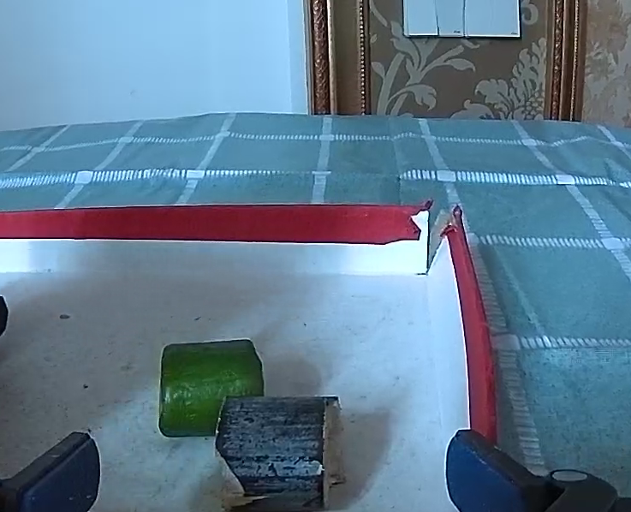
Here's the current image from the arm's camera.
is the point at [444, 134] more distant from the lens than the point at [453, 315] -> Yes.
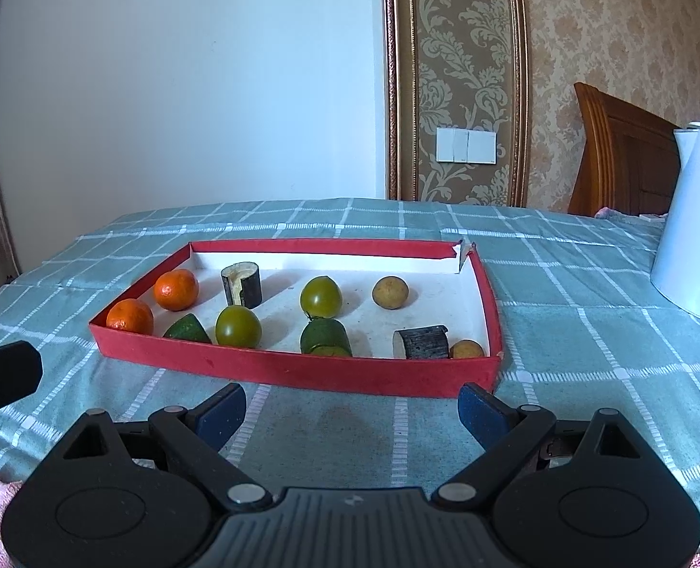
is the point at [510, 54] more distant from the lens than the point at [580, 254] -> Yes.
